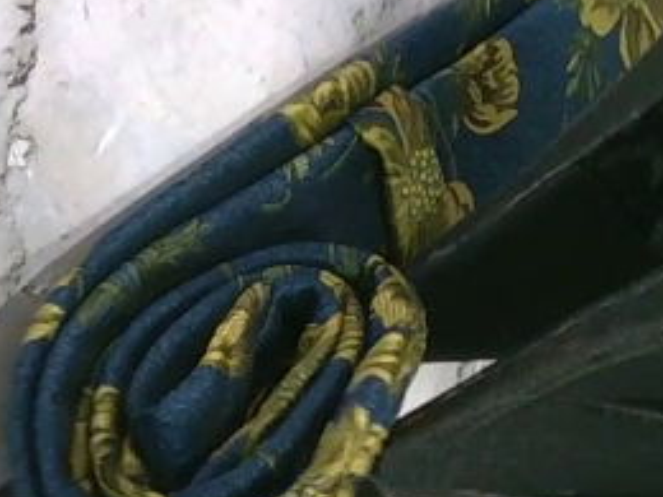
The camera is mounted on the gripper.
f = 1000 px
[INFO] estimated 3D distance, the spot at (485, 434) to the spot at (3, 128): 8 centimetres
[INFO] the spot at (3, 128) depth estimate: 14 centimetres
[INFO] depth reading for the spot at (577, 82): 23 centimetres
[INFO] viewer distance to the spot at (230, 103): 17 centimetres
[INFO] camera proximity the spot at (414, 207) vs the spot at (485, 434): The spot at (485, 434)
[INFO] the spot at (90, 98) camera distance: 15 centimetres
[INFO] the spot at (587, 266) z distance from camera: 19 centimetres
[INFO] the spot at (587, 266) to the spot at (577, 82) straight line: 6 centimetres
